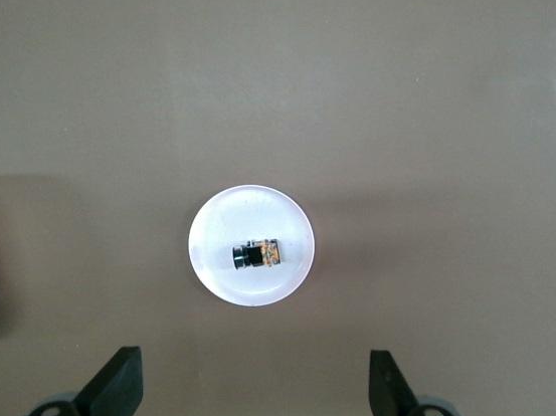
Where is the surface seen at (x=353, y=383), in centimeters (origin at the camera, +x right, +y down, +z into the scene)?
(12.4, 28.9, 62.8)

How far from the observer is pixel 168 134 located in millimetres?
563

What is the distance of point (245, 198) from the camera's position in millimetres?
573

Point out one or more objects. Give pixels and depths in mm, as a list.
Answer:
- plate (225,224): 582 mm
- switch (255,255): 559 mm

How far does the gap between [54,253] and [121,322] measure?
0.146 m

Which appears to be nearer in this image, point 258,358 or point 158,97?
point 158,97

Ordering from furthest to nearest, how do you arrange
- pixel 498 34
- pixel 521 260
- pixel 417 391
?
pixel 417 391
pixel 521 260
pixel 498 34

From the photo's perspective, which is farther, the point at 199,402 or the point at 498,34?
the point at 199,402

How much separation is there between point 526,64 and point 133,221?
2.001ft

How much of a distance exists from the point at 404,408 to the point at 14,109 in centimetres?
63.9

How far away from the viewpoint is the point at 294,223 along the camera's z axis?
57.8cm

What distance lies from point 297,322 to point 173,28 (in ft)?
1.528

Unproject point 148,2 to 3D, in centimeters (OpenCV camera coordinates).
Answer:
(-17.6, -27.8, 53.3)

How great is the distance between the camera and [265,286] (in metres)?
0.597

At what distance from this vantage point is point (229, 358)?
62.2 centimetres

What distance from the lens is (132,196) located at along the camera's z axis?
579 millimetres

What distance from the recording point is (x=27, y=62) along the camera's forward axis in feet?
1.797

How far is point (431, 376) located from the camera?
0.624 meters
